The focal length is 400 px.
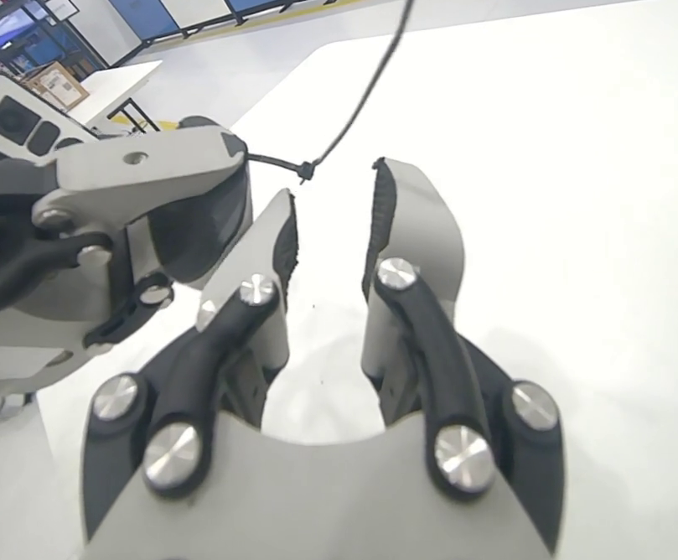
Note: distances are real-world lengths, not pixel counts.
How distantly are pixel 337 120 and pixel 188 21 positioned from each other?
12.736 feet

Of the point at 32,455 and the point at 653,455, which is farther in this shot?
the point at 32,455

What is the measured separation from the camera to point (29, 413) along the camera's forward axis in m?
1.443

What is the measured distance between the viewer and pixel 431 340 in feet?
0.253

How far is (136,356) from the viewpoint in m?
0.333

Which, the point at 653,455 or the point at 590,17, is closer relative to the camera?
the point at 653,455

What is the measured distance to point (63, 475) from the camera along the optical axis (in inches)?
11.58

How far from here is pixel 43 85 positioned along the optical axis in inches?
45.90

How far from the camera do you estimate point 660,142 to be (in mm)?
229

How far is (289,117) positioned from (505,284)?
0.341m

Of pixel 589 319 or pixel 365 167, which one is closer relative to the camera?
pixel 589 319

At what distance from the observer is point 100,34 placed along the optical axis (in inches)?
130.51

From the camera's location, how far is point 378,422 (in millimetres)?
224

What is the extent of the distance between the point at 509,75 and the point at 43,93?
153.0cm

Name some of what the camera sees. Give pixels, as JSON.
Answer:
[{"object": "thin black zip tie", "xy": [375, 78]}]

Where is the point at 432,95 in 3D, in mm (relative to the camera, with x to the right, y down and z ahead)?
(97, -188, 350)

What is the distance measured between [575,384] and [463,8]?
1.919 meters

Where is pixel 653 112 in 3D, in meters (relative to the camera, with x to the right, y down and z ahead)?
(0.215, -0.115, 0.240)
